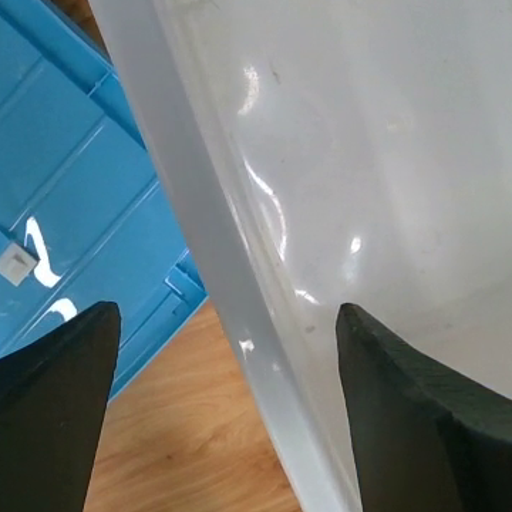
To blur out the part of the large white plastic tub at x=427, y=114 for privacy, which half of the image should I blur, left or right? Right
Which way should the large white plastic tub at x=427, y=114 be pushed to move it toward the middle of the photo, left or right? Left
